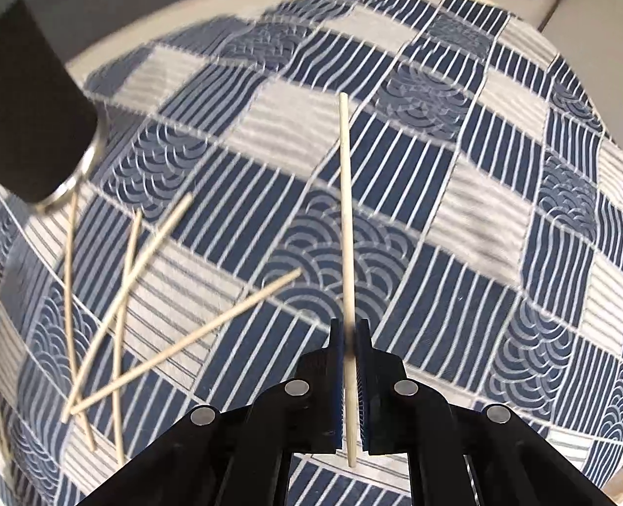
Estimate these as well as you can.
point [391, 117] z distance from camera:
20 cm.
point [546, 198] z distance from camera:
18 cm.
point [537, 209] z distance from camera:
18 cm.
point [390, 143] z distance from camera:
19 cm.
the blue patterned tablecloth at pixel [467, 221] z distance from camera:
18 cm.
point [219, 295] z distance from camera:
17 cm.
